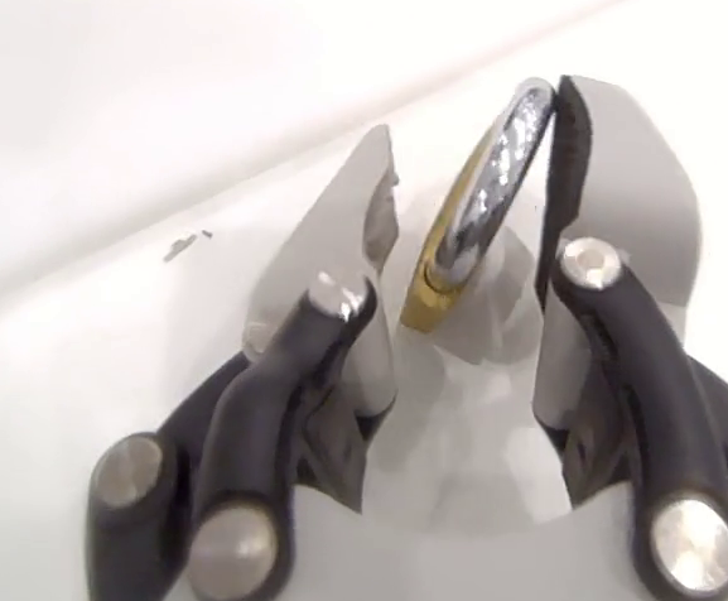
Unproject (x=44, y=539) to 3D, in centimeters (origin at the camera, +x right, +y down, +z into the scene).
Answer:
(-6.1, 4.5, 14.2)

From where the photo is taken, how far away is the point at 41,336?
146 millimetres

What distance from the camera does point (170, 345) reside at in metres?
0.15

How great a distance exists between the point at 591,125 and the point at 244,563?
0.226 feet

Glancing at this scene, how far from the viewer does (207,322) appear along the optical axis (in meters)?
0.15

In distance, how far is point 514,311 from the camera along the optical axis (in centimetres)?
14.8

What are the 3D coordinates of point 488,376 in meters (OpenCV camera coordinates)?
(0.029, 0.018, 0.147)

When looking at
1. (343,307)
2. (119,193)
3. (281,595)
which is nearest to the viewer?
(281,595)

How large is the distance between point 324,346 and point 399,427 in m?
0.07

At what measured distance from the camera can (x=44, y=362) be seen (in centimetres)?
14.5

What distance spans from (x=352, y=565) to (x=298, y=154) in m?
0.10

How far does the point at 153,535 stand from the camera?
8.0 cm

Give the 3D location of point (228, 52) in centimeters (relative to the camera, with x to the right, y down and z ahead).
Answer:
(-3.5, -6.2, 15.2)

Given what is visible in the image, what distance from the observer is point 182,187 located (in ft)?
0.49

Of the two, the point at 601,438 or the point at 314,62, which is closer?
the point at 601,438

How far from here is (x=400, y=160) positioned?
15.1cm

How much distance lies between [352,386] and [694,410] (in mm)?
45

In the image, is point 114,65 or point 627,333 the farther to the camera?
point 114,65

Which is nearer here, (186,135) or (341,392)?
(341,392)

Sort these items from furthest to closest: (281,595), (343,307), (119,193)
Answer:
(119,193)
(343,307)
(281,595)

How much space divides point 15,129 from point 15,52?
20 mm

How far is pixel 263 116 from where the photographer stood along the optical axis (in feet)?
0.49

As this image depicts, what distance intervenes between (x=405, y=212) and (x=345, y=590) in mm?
96
